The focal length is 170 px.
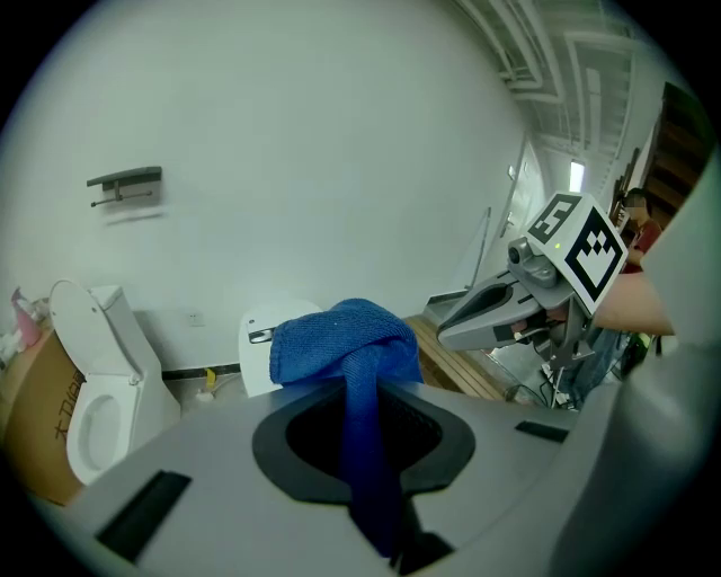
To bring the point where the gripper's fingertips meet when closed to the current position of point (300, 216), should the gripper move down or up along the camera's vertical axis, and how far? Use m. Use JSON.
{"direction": "up", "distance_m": 0.357}

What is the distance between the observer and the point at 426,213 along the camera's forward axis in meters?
0.966

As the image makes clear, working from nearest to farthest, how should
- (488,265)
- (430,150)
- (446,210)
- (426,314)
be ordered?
(430,150)
(446,210)
(426,314)
(488,265)

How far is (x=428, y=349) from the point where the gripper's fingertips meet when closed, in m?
1.208

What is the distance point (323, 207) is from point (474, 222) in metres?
1.303

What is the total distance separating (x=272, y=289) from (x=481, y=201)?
167.5 cm

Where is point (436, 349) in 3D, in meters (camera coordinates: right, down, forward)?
(0.563, 0.443, 1.155)

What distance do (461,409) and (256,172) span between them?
763mm

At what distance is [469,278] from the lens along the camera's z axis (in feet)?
5.545

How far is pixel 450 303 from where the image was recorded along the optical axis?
163.6 centimetres

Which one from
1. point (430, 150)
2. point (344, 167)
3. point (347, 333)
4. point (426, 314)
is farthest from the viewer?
point (426, 314)

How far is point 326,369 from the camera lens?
0.310 ft

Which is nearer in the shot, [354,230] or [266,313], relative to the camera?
[266,313]

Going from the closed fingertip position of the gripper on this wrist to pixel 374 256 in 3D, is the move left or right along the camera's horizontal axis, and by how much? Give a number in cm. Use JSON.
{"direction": "right", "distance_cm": 7.5}

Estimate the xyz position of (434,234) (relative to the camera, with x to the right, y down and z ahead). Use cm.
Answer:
(51.3, -38.0, 109.4)

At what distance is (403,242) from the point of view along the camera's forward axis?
1.000 m

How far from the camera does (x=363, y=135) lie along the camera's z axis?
1.907ft

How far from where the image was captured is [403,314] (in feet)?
4.592

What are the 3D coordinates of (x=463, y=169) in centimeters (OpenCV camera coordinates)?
(70.5, -82.1, 91.3)

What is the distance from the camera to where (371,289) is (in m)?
1.069

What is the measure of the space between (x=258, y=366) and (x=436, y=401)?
1.989 ft

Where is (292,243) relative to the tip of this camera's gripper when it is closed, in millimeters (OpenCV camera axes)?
(-301, -253, 587)

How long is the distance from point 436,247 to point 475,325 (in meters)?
1.201

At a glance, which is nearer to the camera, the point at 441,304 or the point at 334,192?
the point at 334,192

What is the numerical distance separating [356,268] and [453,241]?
86.0cm

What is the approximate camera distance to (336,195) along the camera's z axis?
677 mm

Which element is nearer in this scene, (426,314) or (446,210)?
(446,210)
